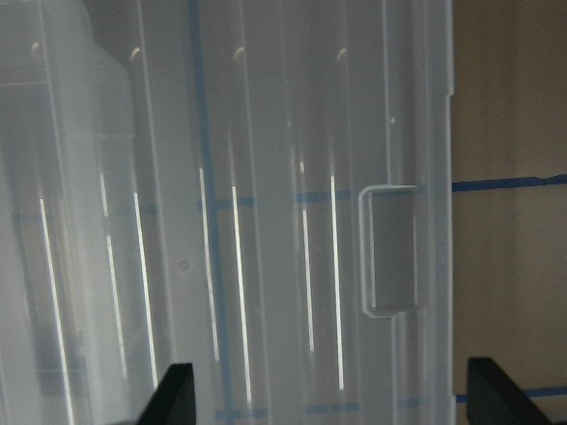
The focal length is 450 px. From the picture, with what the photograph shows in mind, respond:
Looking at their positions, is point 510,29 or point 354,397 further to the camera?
point 354,397

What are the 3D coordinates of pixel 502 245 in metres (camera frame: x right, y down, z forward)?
(0.231, 0.035, 0.467)

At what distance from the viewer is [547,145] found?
451 millimetres

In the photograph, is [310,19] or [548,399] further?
[548,399]

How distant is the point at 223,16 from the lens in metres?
0.439

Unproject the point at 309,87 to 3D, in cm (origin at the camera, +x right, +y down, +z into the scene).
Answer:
(2.6, -12.5, 44.8)

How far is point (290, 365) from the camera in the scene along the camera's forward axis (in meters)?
0.493

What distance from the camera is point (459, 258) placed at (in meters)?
0.472

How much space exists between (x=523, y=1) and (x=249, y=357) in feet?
1.506

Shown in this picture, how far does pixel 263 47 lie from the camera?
44.3 centimetres

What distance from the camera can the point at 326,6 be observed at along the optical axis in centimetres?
43.6

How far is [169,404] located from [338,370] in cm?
40.2

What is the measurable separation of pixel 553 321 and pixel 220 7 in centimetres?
47.7

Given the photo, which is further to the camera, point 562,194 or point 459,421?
point 459,421

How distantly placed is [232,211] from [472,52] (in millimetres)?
289

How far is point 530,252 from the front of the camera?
0.468 m

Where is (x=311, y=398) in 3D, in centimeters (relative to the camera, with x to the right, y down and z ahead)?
(3.1, 20.6, 49.9)

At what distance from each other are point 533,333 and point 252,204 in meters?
0.334

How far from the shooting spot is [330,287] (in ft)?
1.571

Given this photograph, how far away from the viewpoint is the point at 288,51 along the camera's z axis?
443 mm

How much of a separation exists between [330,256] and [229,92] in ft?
0.650
